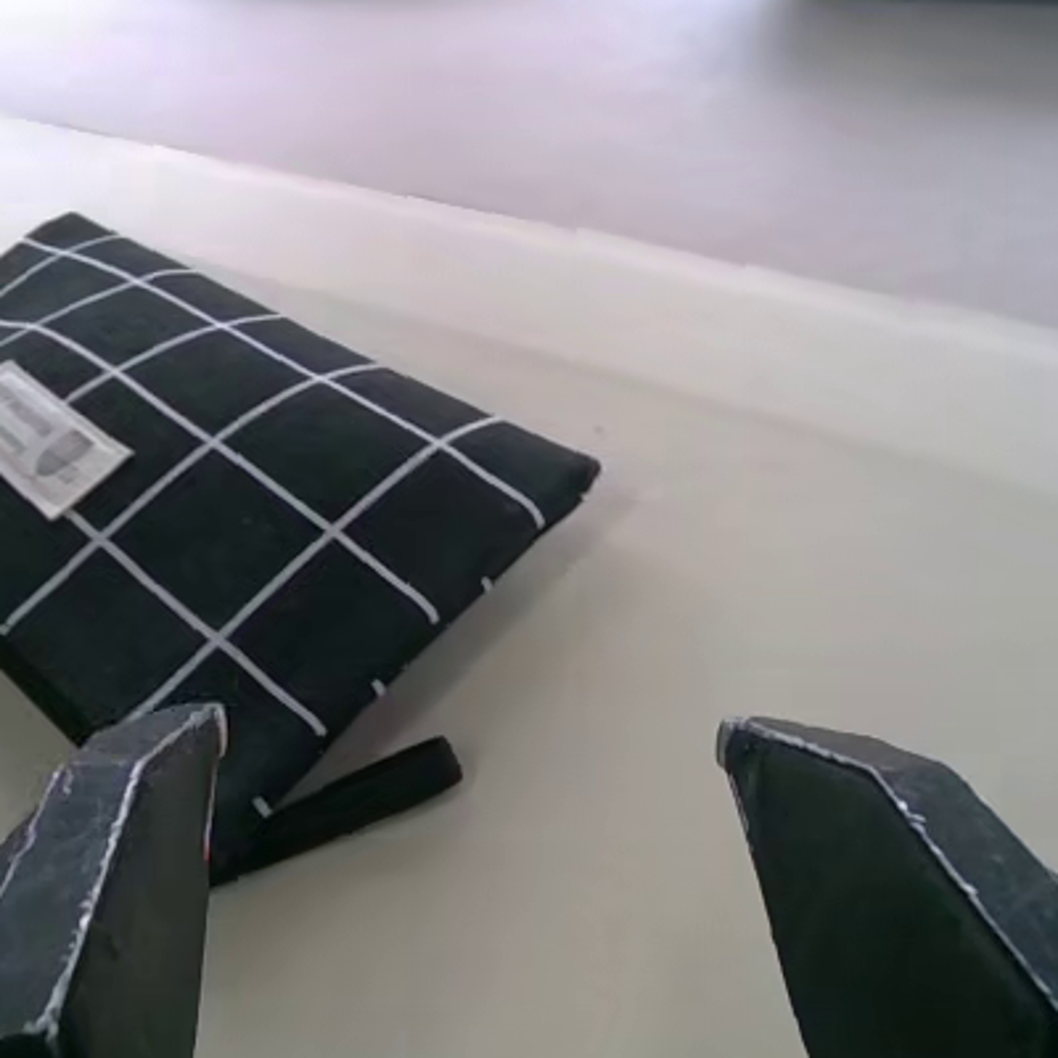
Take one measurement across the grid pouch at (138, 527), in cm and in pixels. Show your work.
Actual size ~ 11.1 cm
Edge pixels: (4, 670), (318, 337)
Size in the image = sqrt((318 - 4)**2 + (670 - 337)**2) = 458 px
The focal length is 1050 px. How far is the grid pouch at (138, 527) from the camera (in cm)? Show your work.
Depth = focal length * actual size / size in the image = 1050 * 11.1 / 458 = 25.4 cm
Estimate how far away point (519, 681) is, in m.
0.211
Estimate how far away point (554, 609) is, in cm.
21.9
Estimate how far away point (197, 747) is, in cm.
8.6
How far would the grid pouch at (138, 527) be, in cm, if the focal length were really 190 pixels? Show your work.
Depth = focal length * actual size / size in the image = 190 * 11.1 / 458 = 4.6 cm
